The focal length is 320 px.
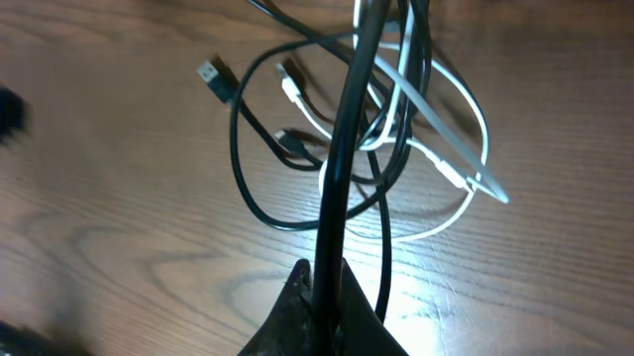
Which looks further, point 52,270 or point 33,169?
point 52,270

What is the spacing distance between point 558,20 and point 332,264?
0.194 m

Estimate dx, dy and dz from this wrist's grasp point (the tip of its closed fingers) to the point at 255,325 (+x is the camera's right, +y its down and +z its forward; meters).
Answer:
(-0.054, 0.102, 0.198)

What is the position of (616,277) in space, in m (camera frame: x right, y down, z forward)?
(0.176, 0.059, 0.185)

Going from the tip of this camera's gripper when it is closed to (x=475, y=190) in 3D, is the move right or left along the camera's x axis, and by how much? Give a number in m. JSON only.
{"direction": "right", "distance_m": 0.103}

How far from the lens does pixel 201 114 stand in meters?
0.267

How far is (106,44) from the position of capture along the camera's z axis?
28.9 centimetres

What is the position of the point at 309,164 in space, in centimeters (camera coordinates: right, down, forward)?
(-0.3, -0.9, 24.1)

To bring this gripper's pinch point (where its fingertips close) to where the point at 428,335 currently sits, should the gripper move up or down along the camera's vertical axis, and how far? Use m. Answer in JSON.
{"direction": "down", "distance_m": 0.082}

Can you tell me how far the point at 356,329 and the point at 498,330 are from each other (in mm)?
209

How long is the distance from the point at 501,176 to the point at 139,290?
357 millimetres

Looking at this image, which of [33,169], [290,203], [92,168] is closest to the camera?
[290,203]

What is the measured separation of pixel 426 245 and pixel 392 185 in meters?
0.048

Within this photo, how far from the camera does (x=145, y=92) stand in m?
0.284

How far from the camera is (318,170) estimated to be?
0.240 m

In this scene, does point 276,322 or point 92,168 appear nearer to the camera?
point 276,322

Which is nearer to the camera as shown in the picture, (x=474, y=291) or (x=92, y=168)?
(x=474, y=291)

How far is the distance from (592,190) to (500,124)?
0.062m

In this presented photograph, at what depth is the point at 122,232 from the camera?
333mm

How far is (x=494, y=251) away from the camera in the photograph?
20.6 cm

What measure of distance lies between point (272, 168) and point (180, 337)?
0.721ft

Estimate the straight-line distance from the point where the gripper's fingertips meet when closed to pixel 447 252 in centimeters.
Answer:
15.3

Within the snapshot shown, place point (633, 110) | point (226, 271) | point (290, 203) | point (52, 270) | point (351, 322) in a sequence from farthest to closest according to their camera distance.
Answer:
point (52, 270) → point (226, 271) → point (290, 203) → point (633, 110) → point (351, 322)

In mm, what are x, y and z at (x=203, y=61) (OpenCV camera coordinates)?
(-88, -92, 256)

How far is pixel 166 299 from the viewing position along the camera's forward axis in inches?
12.93

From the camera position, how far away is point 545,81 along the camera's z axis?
0.587 ft

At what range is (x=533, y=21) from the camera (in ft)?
0.576
